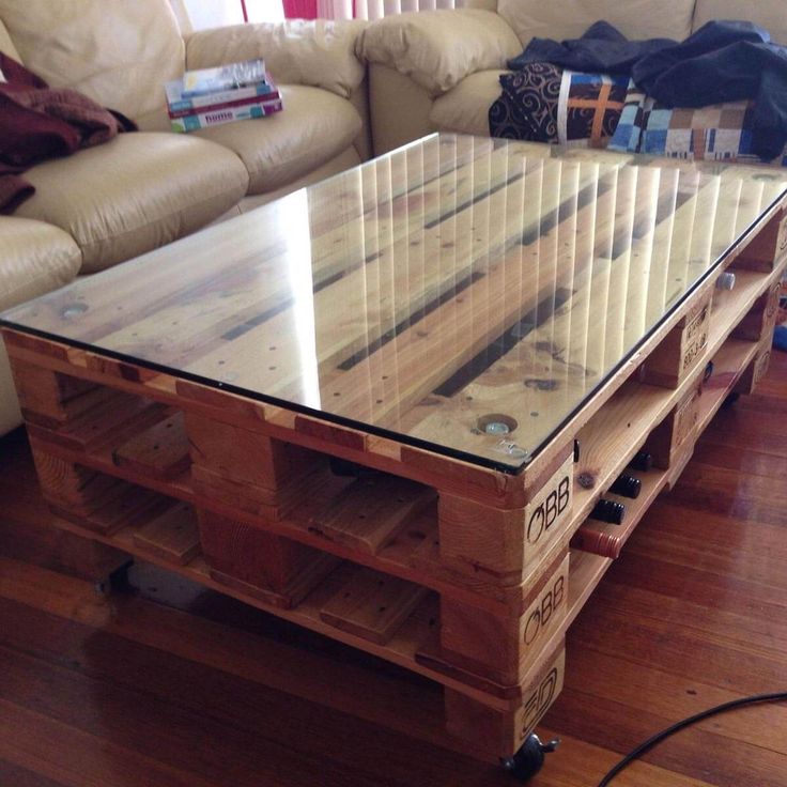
**Question:** Determine the length of the stack of book.
(1) 3 cm
(2) 29 cm
(3) 14 cm
(4) 7 cm
**Answer:** 2

**Question:** Tell me how far into the scene the sofa seat cushion at (134, 193) sits, measured from the camera.
(1) 538 cm
(2) 344 cm
**Answer:** 2

